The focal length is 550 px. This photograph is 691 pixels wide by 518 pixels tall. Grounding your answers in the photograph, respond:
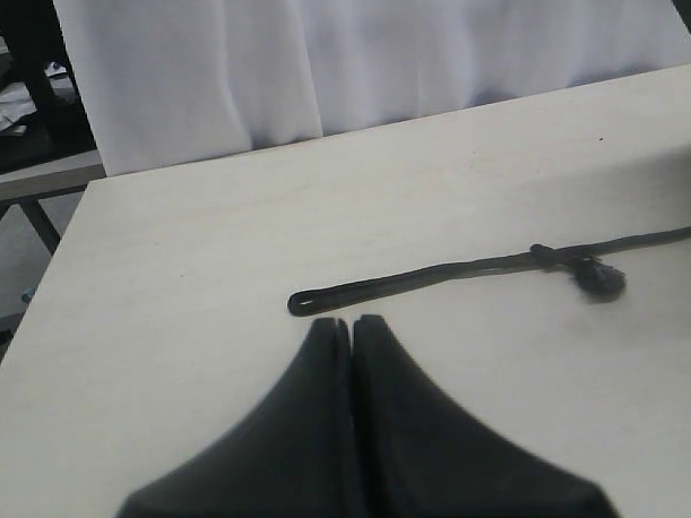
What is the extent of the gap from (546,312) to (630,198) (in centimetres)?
16.6

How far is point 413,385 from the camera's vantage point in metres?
0.086

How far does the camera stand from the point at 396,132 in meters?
0.642

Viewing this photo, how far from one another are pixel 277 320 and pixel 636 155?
0.376 meters

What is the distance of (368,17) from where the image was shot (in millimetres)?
588

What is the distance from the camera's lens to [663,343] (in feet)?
1.139

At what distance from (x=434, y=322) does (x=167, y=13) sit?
0.410 meters

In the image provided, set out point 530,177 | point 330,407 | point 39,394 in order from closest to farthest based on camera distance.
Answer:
point 330,407 → point 39,394 → point 530,177

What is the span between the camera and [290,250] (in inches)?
18.85

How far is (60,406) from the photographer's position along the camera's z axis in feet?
1.223

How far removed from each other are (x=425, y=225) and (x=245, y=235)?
0.535ft

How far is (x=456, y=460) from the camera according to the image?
0.210 ft

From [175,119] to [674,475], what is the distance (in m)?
0.553

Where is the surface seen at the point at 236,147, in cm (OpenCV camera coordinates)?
(-12.7, -13.0, 64.6)

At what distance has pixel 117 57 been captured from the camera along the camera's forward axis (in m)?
0.569

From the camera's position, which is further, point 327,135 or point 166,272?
point 327,135

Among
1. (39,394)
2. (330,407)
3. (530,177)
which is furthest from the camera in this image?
(530,177)

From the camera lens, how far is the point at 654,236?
42.9 centimetres

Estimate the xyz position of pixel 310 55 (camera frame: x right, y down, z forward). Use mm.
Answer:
(-38, -222, 601)

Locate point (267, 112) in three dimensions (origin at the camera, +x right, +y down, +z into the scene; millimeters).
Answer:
(-89, -167, 630)

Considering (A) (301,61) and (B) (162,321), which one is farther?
(A) (301,61)

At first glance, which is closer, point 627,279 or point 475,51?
point 627,279

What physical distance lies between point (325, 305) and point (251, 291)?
0.217ft
